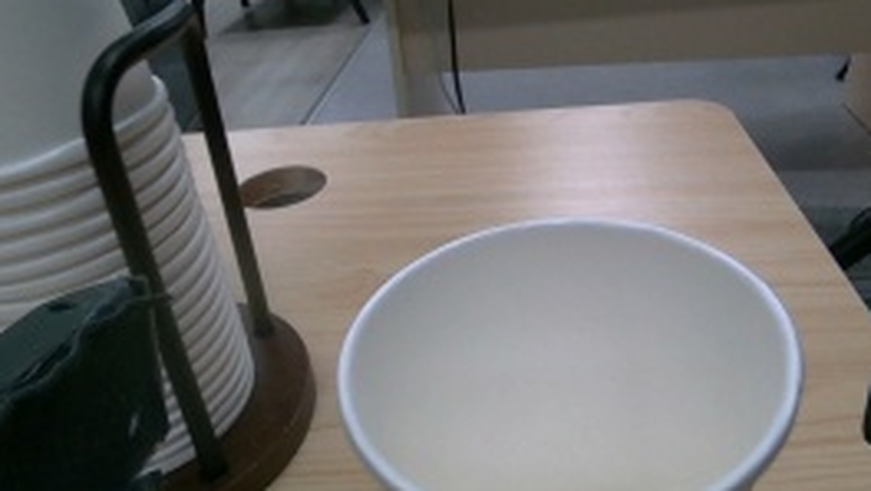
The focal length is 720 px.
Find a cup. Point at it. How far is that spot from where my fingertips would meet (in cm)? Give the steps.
Where the fingertips would meet: at (510, 301), depth ≈ 11.2 cm
Cup: at (569, 360), depth ≈ 15.9 cm
Forward = object depth − fingertip depth = 15.9 − 11.2 = 4.7 cm
Right of the fingertips ≈ 1.7 cm
Down from the fingertips ≈ 1.6 cm
Straight-line distance = √(forward² + right² + down²) = √(4.7² + 1.7² + 1.6²) = 5.2 cm
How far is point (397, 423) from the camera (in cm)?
13.0
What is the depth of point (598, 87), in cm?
194.9
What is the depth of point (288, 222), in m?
0.350
